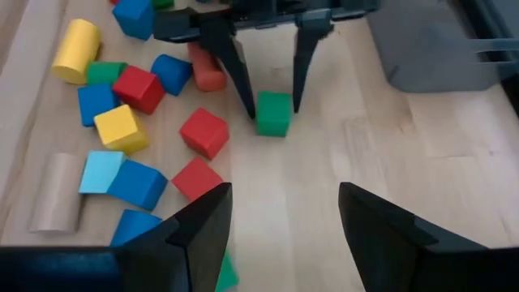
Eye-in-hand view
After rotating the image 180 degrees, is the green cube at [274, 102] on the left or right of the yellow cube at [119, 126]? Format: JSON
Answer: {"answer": "left"}
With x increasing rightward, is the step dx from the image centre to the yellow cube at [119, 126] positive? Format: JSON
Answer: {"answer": "no"}
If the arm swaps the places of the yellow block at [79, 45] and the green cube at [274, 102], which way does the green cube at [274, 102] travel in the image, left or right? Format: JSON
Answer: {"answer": "left"}
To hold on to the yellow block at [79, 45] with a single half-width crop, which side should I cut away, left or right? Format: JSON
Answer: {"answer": "right"}
